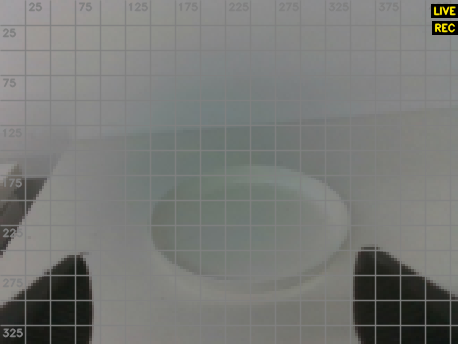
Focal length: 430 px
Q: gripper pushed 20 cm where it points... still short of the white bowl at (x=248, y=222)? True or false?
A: true
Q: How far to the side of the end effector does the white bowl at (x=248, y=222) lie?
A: 3.5 cm to the right
